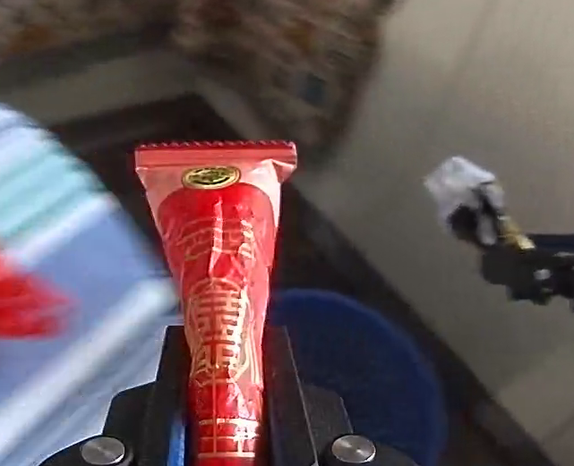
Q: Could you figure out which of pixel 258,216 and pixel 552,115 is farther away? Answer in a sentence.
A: Given pixel 258,216 and pixel 552,115, the farther one from the lens is pixel 552,115.
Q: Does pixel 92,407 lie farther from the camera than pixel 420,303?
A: no
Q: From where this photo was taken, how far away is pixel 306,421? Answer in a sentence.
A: Relative to the camera, pixel 306,421 sits at a depth of 9.0 centimetres.
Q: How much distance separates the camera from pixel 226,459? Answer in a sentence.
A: In this image, the depth of pixel 226,459 is roughly 8.6 centimetres.
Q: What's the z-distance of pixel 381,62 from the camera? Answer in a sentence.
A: Pixel 381,62 has a depth from the camera of 72.2 centimetres.
